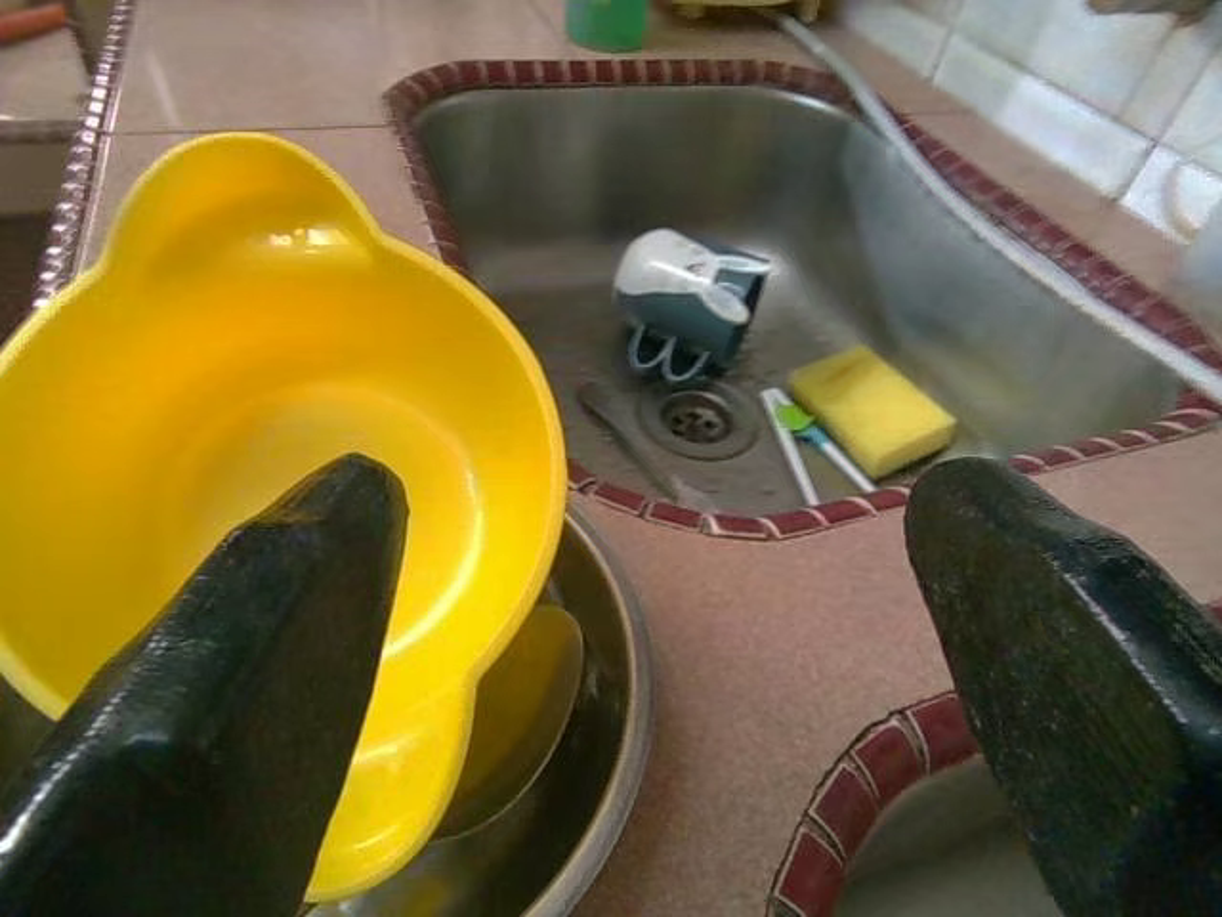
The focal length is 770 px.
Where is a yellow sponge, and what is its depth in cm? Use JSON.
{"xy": [888, 425], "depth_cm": 49.6}
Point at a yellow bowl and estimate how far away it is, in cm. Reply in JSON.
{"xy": [252, 335], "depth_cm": 17.7}
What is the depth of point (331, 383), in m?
0.18
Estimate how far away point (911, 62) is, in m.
0.60
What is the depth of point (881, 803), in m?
0.20
